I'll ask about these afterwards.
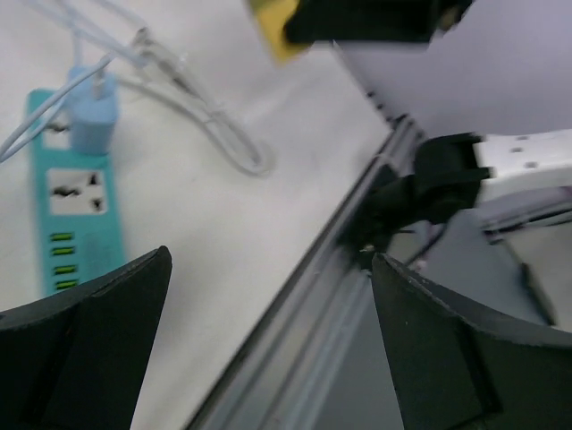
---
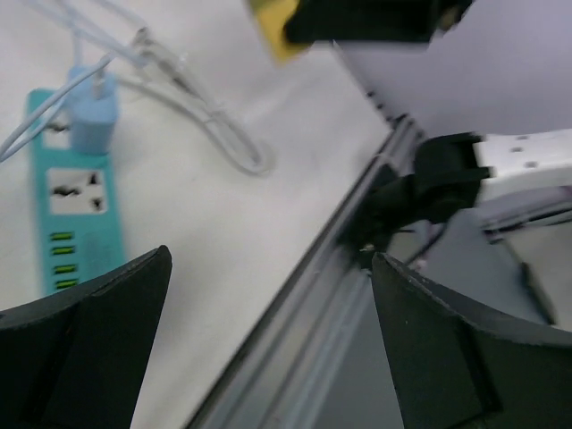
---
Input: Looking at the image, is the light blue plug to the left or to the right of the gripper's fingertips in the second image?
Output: left
